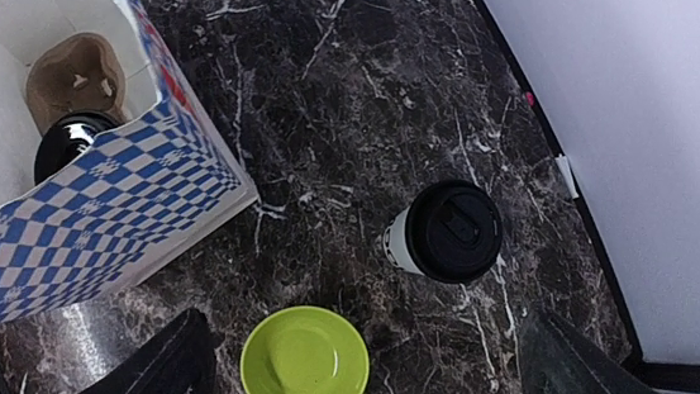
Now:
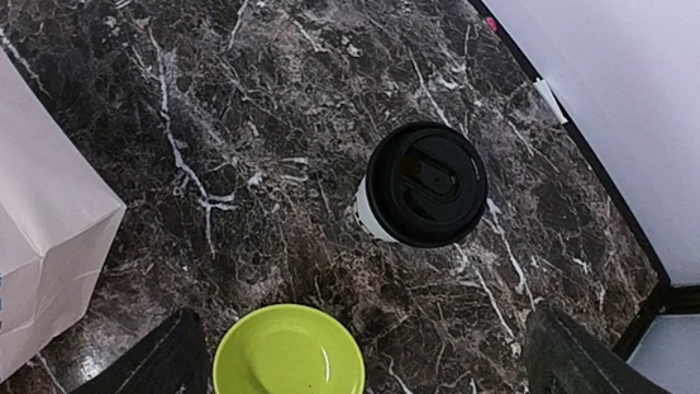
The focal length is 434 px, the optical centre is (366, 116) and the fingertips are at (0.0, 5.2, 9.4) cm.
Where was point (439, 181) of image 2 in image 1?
[465, 231]
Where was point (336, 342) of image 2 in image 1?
[348, 347]
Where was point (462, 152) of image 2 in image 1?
[487, 211]
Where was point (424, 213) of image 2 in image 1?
[447, 254]
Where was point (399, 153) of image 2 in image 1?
[438, 203]
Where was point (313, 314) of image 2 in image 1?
[334, 319]
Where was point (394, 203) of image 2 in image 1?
[426, 241]
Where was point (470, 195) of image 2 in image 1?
[486, 247]
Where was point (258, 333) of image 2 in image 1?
[283, 328]
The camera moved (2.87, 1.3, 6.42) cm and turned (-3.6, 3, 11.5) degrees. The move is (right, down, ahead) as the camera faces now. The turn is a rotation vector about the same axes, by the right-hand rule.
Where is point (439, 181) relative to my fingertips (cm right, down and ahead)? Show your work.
In image 1: (465, 231)
Lens distortion: too large to triangulate
Depth ~ 28.4 cm
Right of the camera ~ 4.9 cm
Down from the camera ~ 4.4 cm
From the fingertips = (right, down, depth) - fingertips = (4.9, 4.4, 28.4) - (0.0, 5.2, 9.4) = (4.9, -0.8, 19.0) cm
Between the fingers? no
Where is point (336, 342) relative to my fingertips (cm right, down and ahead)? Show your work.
In image 1: (348, 347)
Lens distortion: too large to triangulate
Depth ~ 30.8 cm
Right of the camera ~ -2.4 cm
Down from the camera ~ 17.7 cm
From the fingertips = (right, down, depth) - fingertips = (-2.4, 17.7, 30.8) - (0.0, 5.2, 9.4) = (-2.4, 12.5, 21.4) cm
Between the fingers? no
